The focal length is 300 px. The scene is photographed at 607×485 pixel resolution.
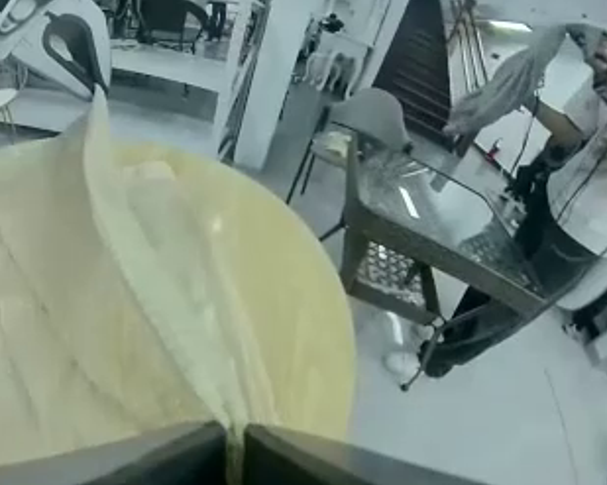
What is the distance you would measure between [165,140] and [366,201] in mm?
1479

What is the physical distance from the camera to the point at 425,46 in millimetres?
4314

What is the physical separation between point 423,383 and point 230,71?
1714 millimetres

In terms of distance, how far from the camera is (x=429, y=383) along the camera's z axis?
4.226 feet

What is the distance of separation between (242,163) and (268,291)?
1.919 metres

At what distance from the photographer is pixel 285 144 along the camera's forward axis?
246.0 cm

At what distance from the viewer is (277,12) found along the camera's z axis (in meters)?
1.490

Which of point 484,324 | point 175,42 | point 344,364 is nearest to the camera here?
point 344,364

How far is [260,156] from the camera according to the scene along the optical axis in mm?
2049

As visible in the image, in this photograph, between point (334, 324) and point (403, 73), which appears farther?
point (403, 73)

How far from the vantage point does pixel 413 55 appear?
421.3cm

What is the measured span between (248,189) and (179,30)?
2096 mm

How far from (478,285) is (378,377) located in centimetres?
69.5

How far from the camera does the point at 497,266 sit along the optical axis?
75.2 cm

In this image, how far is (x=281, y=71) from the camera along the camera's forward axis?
5.612 ft

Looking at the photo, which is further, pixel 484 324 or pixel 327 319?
pixel 484 324

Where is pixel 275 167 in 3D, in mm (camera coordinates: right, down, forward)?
(-192, -552, 2160)

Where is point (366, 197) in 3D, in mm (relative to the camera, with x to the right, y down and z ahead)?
(153, -109, 726)

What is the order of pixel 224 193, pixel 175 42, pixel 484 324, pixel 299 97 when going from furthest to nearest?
pixel 299 97
pixel 175 42
pixel 484 324
pixel 224 193

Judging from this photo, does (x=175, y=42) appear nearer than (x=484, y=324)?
No

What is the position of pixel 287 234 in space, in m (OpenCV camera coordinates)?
(-0.020, -0.010, 0.384)

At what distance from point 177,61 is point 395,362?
6.260 feet

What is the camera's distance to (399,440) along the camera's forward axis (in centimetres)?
105.2
